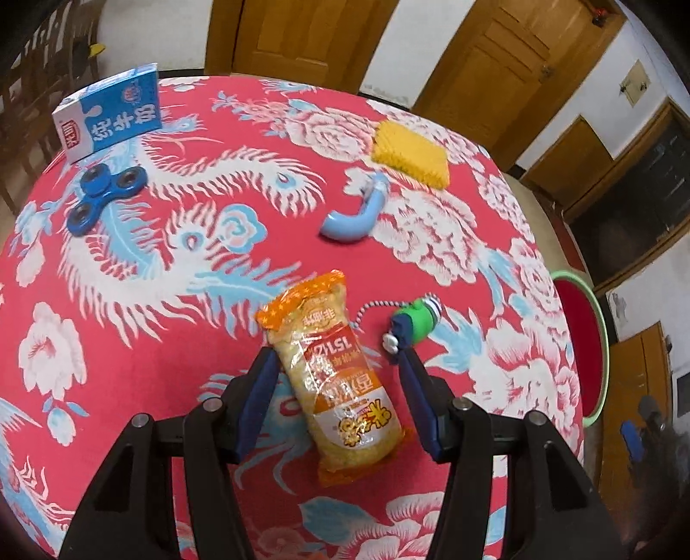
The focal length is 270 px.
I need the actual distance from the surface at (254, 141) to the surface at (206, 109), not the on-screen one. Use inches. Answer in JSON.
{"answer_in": 3.4}

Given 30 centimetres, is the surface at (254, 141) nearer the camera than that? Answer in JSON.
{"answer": true}

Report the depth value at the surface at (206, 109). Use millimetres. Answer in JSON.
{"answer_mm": 202}

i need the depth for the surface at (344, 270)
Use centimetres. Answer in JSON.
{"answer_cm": 16.0}

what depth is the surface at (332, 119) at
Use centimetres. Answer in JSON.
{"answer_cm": 24.4}

